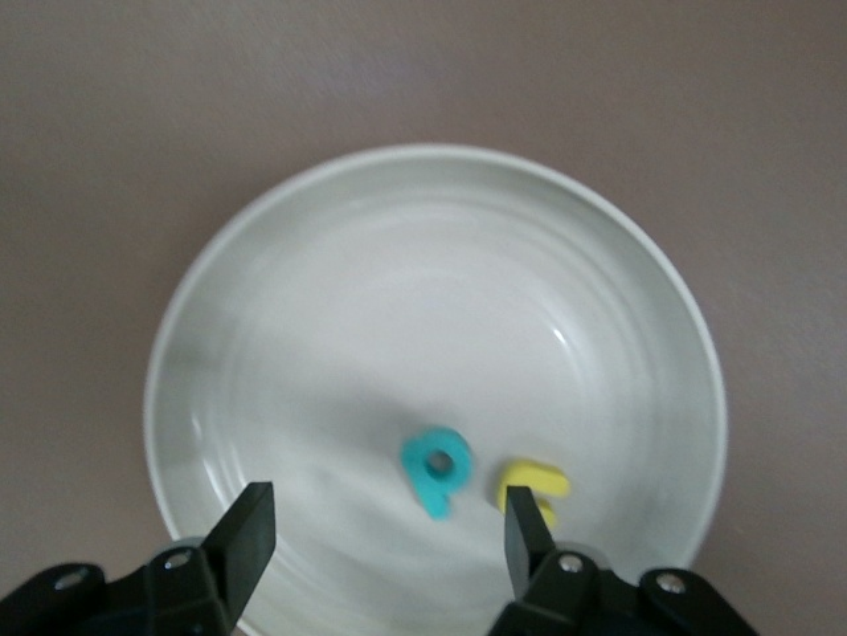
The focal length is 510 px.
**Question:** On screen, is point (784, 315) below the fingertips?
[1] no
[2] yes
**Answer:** [1] no

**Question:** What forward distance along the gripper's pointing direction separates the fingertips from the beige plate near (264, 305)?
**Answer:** 1.2 in

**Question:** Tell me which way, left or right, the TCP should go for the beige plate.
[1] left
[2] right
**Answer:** [1] left

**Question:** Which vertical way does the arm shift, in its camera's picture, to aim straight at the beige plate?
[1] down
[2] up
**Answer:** [2] up

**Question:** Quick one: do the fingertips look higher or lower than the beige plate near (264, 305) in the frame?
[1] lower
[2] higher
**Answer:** [1] lower

